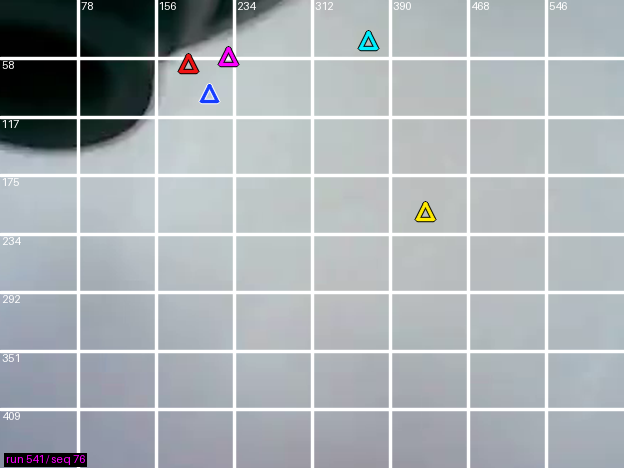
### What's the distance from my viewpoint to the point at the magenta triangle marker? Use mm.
About 164 millimetres

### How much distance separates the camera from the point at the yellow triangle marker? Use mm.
About 179 millimetres

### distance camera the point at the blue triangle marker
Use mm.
About 169 millimetres

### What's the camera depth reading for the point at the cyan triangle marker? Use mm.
About 161 millimetres

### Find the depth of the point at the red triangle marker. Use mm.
About 166 millimetres

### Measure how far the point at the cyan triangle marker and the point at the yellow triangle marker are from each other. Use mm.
About 49 millimetres

